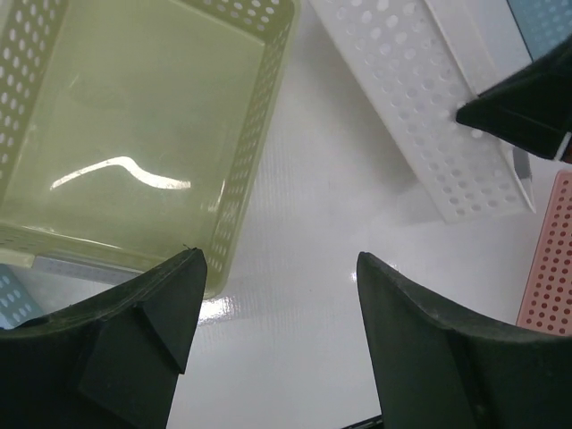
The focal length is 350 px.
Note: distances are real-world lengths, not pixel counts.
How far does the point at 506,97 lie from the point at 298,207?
235 mm

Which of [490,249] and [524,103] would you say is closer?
[524,103]

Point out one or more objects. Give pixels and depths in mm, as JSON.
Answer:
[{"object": "white container", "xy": [420, 98], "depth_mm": 301}, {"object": "green basket", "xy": [134, 116], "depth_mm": 352}]

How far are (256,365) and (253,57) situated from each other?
354 millimetres

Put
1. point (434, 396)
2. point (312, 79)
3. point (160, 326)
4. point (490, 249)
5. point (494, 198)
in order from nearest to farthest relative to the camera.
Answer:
point (434, 396)
point (160, 326)
point (494, 198)
point (312, 79)
point (490, 249)

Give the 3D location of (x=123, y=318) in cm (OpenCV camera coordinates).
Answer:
(-3.8, 2.3, 8.0)

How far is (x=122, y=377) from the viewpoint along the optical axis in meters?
0.080

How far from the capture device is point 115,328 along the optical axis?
0.077 metres

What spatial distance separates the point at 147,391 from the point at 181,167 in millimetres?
303

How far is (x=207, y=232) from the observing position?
379 millimetres

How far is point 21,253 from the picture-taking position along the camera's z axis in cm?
25.3

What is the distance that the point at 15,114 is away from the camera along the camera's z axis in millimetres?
292

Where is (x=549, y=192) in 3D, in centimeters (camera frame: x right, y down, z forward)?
(43.7, -4.3, 58.2)

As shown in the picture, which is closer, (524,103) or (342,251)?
(524,103)

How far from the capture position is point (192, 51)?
37.0cm

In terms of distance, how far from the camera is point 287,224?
16.39 inches

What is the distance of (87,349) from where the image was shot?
66 millimetres

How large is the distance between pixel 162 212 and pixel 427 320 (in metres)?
0.332
